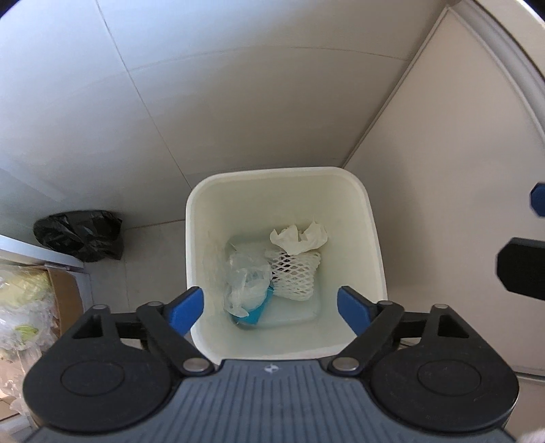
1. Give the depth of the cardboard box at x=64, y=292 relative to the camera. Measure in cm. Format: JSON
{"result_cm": 47.5}
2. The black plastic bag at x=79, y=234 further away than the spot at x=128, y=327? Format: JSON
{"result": true}
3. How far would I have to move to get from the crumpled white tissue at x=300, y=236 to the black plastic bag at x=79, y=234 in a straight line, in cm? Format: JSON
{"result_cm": 52.9}
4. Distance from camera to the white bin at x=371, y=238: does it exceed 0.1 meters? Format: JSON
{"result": true}
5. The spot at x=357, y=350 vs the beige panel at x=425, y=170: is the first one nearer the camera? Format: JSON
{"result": true}
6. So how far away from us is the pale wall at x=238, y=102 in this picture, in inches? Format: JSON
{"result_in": 11.7}
